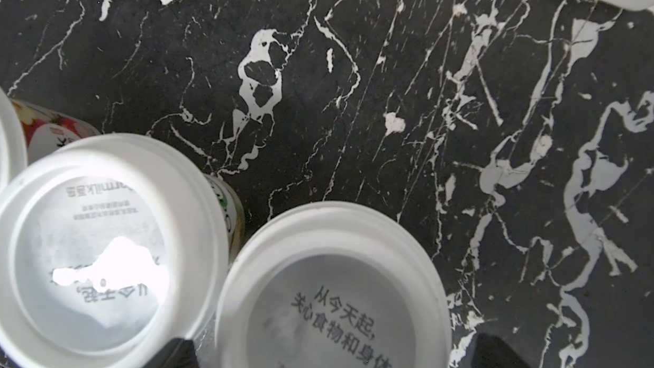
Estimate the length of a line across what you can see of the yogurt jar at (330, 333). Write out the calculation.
Real size: about 6.6 cm
Edge pixels: (217, 333), (451, 333)
Apparent size = 451 - 217 = 234 px
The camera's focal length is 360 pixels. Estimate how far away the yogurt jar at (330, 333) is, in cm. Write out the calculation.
Depth = focal length * real size / apparent size = 360 * 6.6 / 234 = 10.2 cm
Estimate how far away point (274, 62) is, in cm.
18.1
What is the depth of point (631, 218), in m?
0.169
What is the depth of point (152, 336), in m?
0.099
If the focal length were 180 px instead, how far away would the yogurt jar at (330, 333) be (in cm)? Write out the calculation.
Depth = focal length * real size / apparent size = 180 * 6.6 / 234 = 5.1 cm
